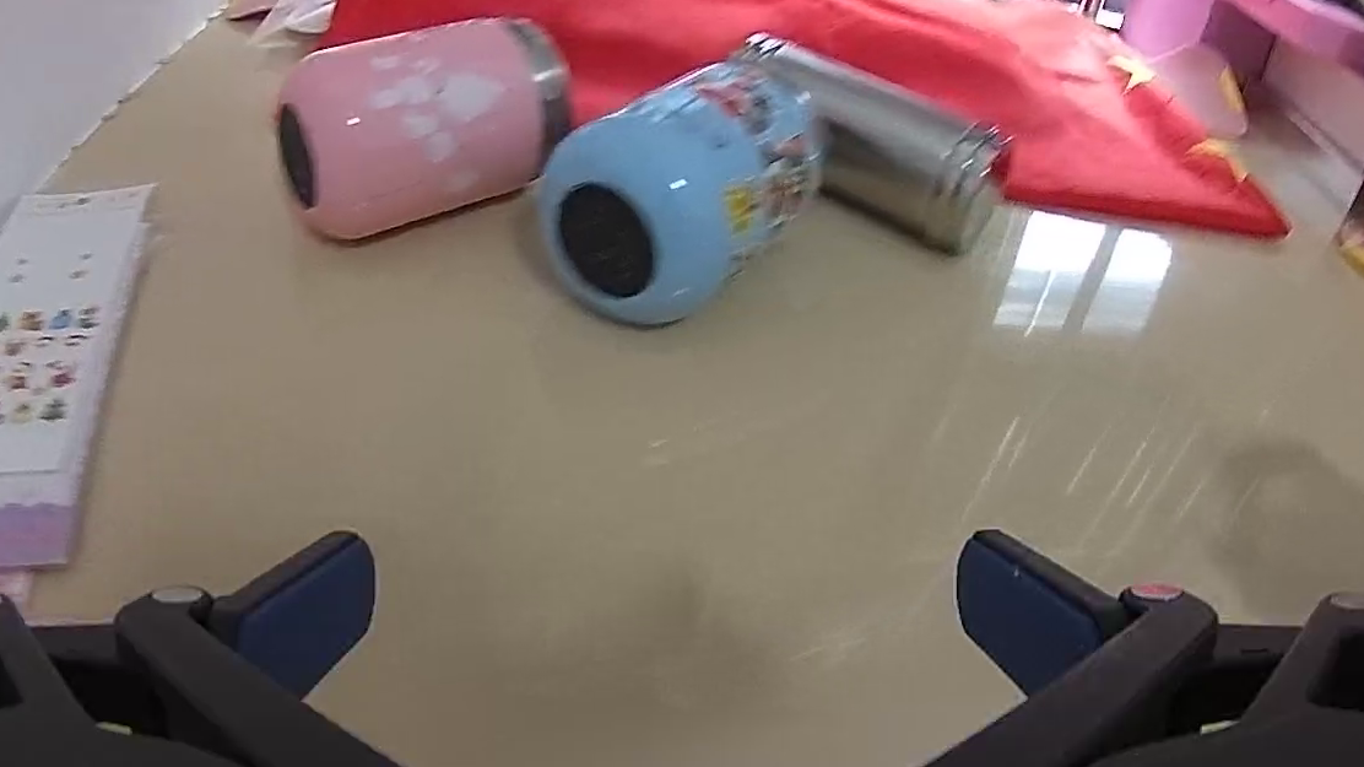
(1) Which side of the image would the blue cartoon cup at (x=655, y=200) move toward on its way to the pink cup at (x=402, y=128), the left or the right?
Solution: Left.
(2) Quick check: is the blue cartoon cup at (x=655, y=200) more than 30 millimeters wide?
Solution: Yes.
